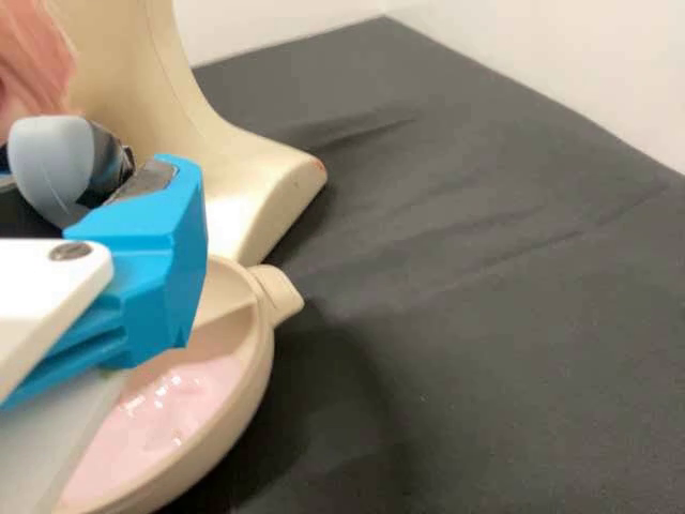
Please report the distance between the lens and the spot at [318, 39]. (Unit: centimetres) 84.4cm
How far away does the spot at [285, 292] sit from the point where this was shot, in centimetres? 26.9cm
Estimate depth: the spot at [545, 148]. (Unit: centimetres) 40.7cm
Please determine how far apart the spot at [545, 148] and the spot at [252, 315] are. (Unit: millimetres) 295mm
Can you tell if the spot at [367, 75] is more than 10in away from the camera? yes
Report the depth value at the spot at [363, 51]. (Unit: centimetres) 72.7cm
